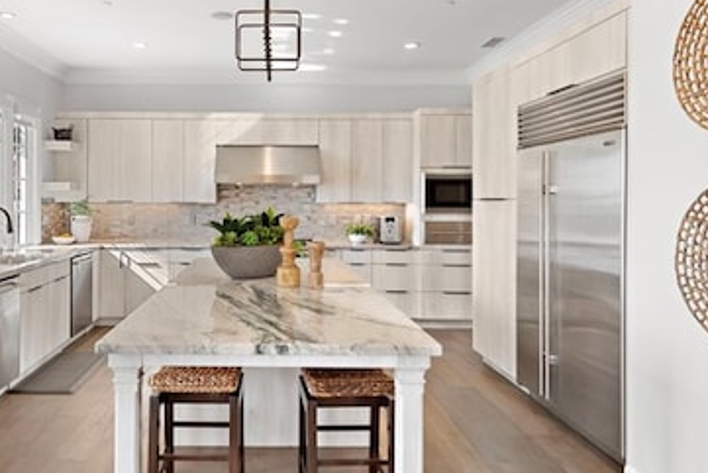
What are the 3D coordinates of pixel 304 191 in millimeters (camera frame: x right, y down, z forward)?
(-578, -520, 7263)

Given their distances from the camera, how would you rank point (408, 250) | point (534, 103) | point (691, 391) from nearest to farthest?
point (691, 391) → point (534, 103) → point (408, 250)

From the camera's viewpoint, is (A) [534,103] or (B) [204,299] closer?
(B) [204,299]

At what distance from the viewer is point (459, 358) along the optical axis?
573 centimetres

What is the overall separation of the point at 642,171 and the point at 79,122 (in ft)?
18.2

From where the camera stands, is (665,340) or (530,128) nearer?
(665,340)

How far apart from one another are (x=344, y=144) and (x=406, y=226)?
118 centimetres

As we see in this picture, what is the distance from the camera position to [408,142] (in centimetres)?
710

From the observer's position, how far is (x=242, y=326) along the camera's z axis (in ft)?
7.45

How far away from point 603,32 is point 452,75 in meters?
3.94

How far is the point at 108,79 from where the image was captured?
679cm

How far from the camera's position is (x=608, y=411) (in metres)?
3.55

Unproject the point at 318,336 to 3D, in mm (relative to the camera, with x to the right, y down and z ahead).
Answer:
(-126, 331, 2159)

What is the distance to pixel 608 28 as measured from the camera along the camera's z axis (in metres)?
3.44

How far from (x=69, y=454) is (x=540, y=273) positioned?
117 inches

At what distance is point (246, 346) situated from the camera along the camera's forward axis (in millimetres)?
2057

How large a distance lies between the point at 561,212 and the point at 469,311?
3044 millimetres

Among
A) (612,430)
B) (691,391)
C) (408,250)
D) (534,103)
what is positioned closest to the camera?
(691,391)

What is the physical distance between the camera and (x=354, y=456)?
3.41m

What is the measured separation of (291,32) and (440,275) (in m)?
2.91

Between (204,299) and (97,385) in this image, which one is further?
(97,385)

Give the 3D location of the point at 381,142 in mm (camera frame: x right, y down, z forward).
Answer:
(274, -1037, 7063)

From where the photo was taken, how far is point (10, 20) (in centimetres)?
473
